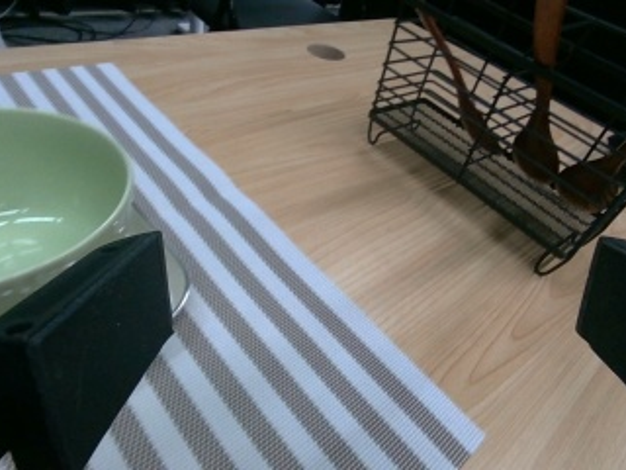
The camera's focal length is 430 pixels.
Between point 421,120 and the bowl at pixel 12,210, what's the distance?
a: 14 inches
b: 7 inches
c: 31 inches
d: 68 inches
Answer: a
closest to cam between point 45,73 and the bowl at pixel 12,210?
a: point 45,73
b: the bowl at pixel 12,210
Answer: b
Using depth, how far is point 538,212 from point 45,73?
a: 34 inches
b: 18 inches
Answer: b
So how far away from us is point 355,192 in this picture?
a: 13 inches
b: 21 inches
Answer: a
